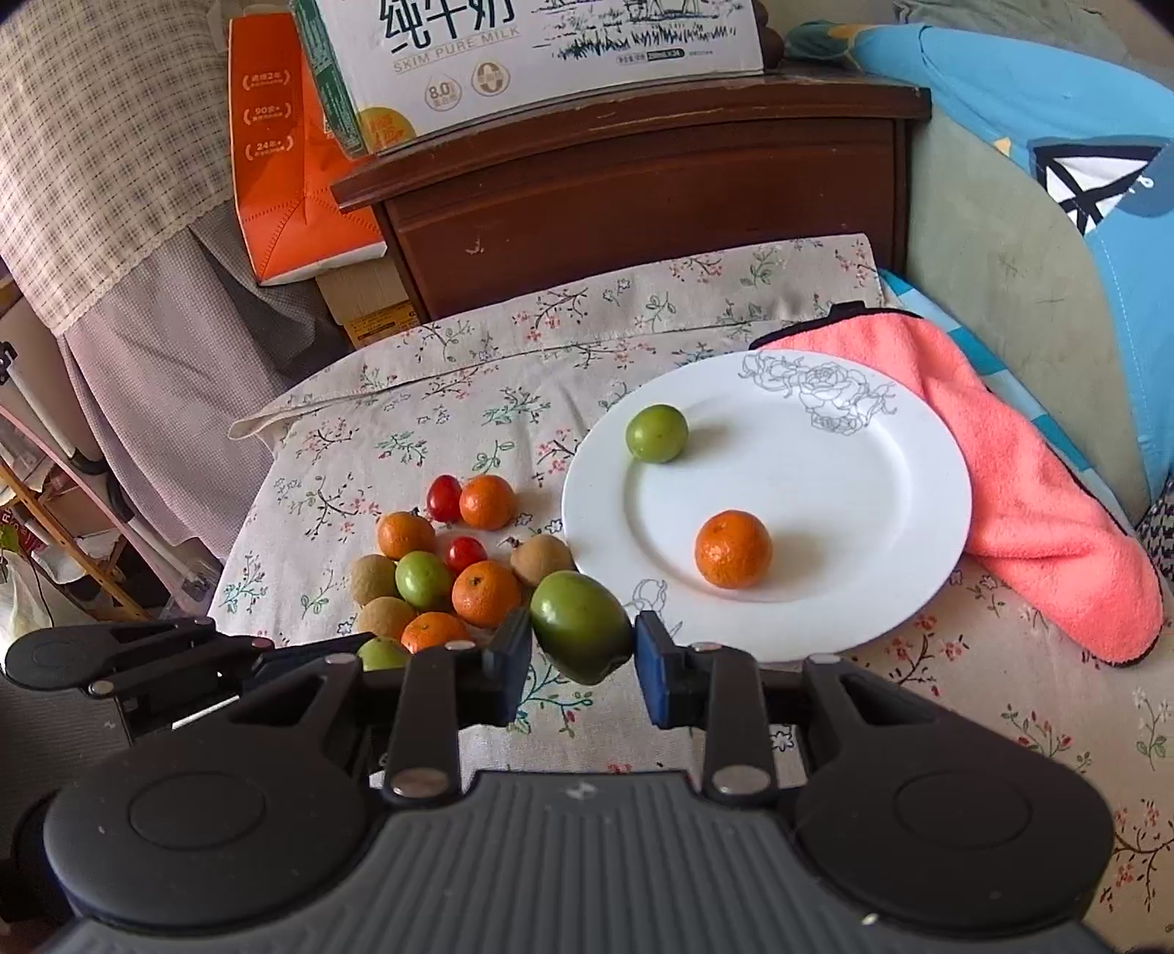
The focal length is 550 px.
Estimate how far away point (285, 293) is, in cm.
52.0
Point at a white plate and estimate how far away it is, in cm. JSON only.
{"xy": [902, 470], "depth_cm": 23.6}
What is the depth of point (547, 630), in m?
0.133
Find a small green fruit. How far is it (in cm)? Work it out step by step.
Position in the image: (656, 434)
Edge pixels: (626, 445), (687, 425)
Size in pixels = √((687 − 626)² + (445 − 425)²) = 64 px
Real size ≈ 3.3 cm
Distance from the camera = focal length × real size / size in pixels = 550 × 3.3 / 64 = 28.4 cm
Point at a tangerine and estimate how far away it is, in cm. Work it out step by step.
Position in the image: (734, 549)
Edge pixels: (693, 550), (773, 550)
Size in pixels = 773 − 693 = 80 px
Real size ≈ 3.2 cm
Distance from the camera = focal length × real size / size in pixels = 550 × 3.2 / 80 = 22.0 cm
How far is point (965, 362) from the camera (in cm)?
27.7
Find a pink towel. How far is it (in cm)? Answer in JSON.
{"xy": [1028, 500], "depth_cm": 19.7}
